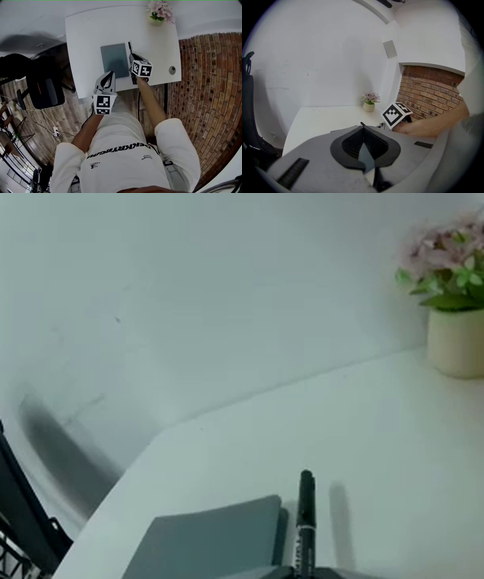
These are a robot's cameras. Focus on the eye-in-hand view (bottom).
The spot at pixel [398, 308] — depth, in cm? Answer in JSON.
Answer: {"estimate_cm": 34.1}
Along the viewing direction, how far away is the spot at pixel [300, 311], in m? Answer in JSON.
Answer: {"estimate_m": 0.400}
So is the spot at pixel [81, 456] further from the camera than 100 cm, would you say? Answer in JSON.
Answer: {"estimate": false}
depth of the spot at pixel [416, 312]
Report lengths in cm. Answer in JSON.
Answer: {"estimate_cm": 33.2}
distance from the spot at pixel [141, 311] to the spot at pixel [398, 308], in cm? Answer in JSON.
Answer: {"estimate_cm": 47.3}
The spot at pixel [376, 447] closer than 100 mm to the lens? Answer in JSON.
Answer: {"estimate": false}
